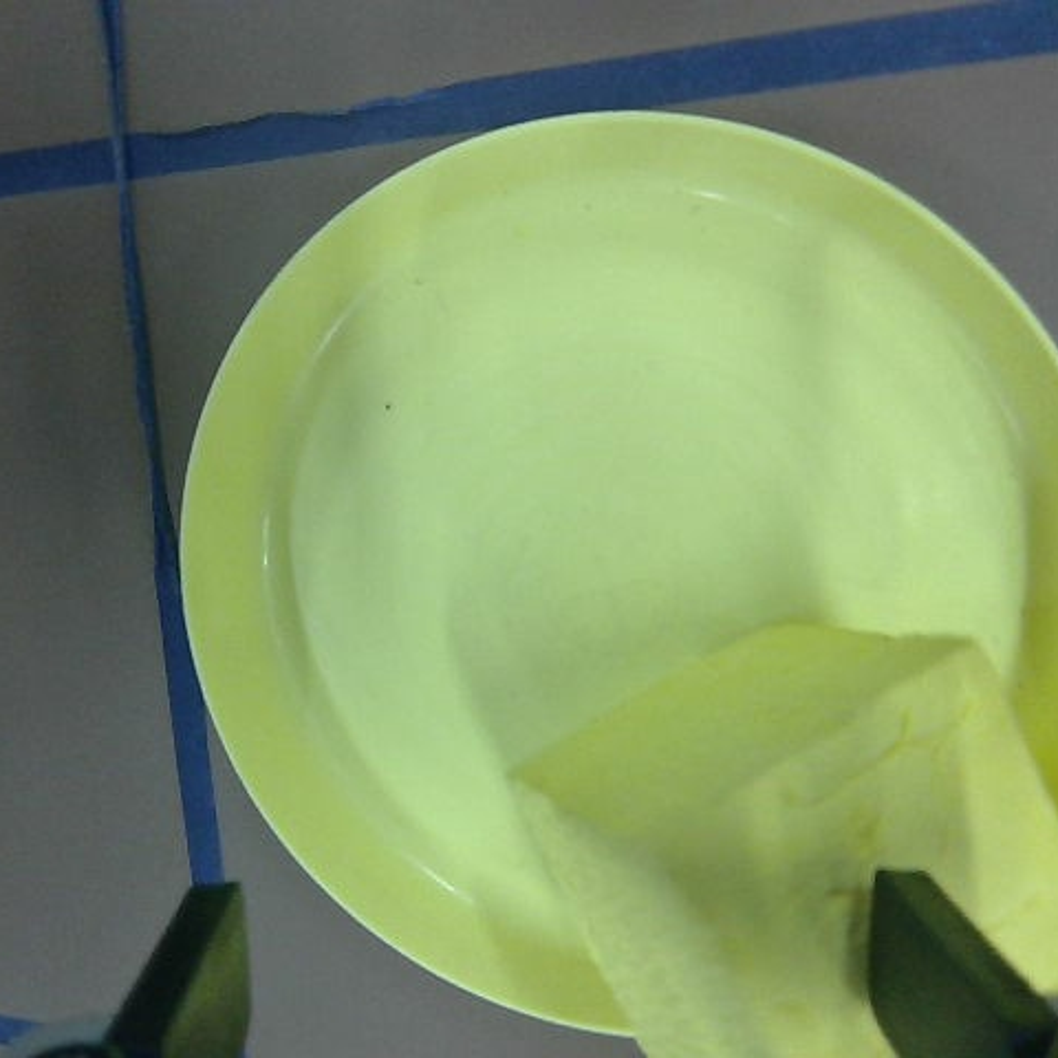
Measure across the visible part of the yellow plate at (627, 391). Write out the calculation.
Real size ≈ 19.2 cm
Edge pixels: (223, 740), (1048, 339)
Apparent size = √((1048 - 223)² + (740 - 339)²) = 917 px
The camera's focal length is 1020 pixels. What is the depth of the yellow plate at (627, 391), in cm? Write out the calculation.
Distance = focal length × real size / apparent size = 1020 × 19.2 / 917 = 21.4 cm
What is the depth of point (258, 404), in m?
0.226
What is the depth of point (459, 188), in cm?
20.5
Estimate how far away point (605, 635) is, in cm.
22.2
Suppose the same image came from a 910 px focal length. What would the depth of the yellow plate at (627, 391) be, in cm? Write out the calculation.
Distance = focal length × real size / apparent size = 910 × 19.2 / 917 = 19.1 cm
